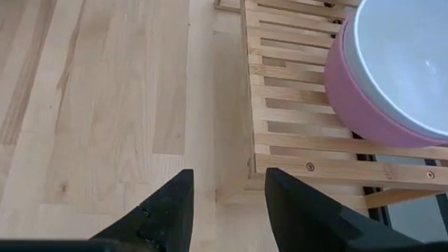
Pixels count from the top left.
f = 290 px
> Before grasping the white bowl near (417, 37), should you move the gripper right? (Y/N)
Y.
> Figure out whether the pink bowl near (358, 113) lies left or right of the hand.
Right.
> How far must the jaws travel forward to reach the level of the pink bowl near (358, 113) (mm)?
148 mm.
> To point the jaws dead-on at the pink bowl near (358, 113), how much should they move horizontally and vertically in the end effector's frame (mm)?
Right 127 mm and down 21 mm.
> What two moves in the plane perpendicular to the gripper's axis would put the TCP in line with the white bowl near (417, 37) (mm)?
Right 208 mm and up 40 mm.
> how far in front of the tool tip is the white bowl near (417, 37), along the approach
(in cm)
21.1 cm.
